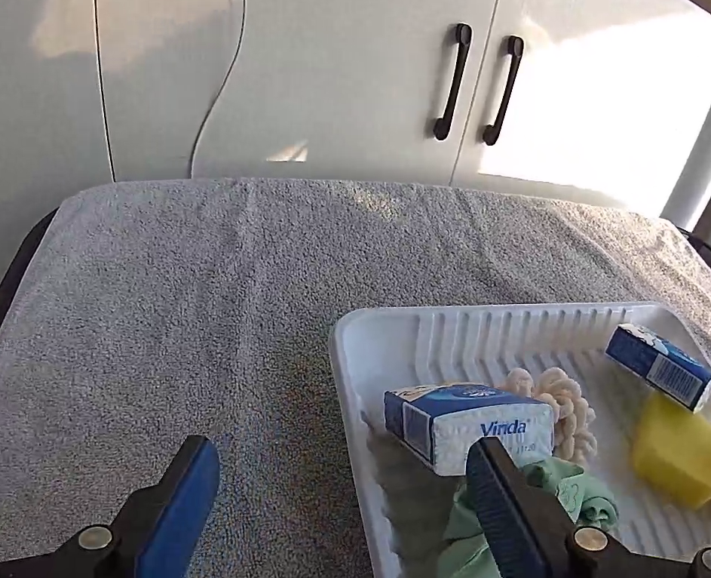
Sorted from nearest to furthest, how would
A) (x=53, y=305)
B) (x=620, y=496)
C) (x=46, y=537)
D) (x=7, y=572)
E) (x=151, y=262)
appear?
(x=7, y=572), (x=46, y=537), (x=620, y=496), (x=53, y=305), (x=151, y=262)

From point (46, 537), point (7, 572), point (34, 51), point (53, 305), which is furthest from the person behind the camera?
point (34, 51)

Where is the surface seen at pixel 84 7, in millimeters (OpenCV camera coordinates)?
(-245, -269, 320)

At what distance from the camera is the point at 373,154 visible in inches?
19.49

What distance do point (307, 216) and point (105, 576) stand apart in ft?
1.076

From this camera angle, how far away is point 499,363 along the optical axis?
0.279 metres

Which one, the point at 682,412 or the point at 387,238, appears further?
the point at 387,238

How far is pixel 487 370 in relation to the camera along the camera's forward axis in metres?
0.274

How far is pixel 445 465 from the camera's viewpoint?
6.37 inches

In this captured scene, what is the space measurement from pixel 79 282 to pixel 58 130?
232 millimetres

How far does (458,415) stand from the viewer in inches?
6.51

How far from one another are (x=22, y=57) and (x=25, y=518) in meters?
0.418

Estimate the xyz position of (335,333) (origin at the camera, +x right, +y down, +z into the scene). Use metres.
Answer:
(-0.010, 0.023, 0.237)

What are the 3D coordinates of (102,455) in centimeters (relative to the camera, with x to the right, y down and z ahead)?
(-12.6, 8.1, 19.6)

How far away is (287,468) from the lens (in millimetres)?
211

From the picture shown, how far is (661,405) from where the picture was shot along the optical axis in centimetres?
23.5

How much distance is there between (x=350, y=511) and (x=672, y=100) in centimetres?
63.9

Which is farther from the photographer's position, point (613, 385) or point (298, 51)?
point (298, 51)

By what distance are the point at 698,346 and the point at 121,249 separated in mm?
439

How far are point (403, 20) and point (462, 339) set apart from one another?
0.316 meters

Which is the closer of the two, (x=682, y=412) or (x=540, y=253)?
(x=682, y=412)

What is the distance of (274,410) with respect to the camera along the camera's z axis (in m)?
0.235

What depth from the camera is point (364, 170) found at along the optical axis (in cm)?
50.6
